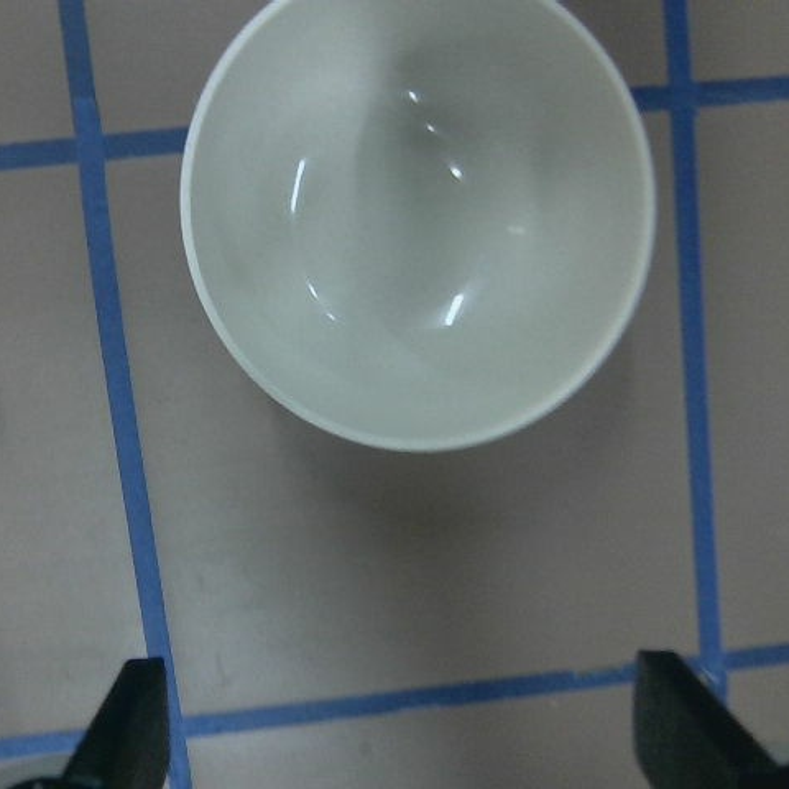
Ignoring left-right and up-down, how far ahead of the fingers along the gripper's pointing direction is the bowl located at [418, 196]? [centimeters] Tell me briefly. Still 16.3 cm.
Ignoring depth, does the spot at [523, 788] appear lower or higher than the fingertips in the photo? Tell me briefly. In the photo, the spot at [523, 788] appears lower than the fingertips.
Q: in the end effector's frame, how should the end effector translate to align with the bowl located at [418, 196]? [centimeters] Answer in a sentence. The move is 1.9 cm to the right and 12.1 cm up.
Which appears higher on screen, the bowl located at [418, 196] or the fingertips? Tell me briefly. In the photo, the bowl located at [418, 196] appears higher than the fingertips.
